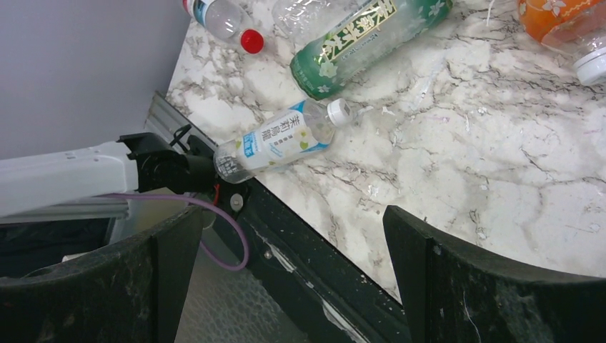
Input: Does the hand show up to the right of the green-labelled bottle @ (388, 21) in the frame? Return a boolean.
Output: False
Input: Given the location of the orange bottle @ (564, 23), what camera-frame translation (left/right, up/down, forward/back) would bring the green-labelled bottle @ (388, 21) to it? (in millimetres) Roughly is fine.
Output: Right 105 mm, down 40 mm, back 81 mm
